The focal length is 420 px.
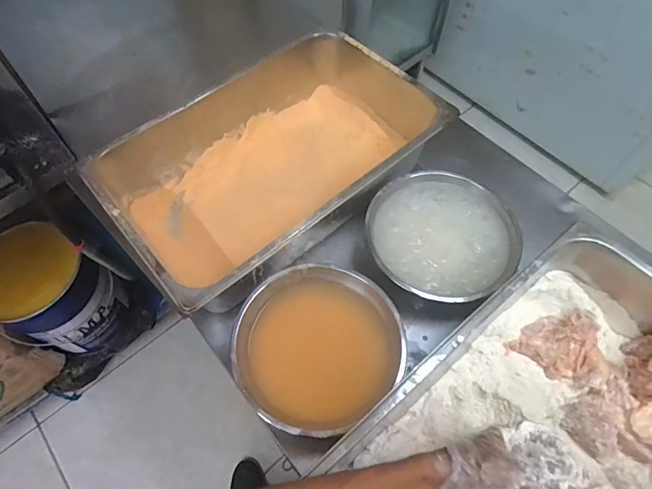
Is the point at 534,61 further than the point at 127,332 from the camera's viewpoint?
Yes

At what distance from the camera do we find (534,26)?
1678mm

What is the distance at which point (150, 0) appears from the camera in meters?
1.363

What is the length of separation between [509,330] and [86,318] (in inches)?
42.59

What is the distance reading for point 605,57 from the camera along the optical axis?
5.119 feet

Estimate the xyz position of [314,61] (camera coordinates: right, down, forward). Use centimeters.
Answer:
(-2.4, -35.7, 81.3)

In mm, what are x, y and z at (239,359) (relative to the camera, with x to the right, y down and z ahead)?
(-119, 156, 561)

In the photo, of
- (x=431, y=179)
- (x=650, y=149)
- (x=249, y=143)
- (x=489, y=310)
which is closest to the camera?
(x=489, y=310)

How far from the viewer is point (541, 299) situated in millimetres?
630

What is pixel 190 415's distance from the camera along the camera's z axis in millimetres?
1319

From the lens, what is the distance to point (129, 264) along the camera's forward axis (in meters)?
1.213

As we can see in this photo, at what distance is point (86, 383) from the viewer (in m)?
1.316

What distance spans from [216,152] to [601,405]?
0.721 metres

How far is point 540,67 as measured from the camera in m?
1.754

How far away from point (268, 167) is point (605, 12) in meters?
1.433

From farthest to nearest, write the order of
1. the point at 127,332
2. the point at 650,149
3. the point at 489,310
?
the point at 650,149, the point at 127,332, the point at 489,310

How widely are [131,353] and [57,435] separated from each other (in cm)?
31.6

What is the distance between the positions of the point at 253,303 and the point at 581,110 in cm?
172.0

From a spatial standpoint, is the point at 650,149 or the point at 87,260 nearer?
the point at 87,260

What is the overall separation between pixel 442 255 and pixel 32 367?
1.153 meters

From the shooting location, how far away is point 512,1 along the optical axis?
5.470 ft

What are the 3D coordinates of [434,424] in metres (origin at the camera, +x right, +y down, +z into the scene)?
(0.145, 0.243, 0.571)

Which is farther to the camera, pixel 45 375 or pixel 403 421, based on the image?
pixel 45 375
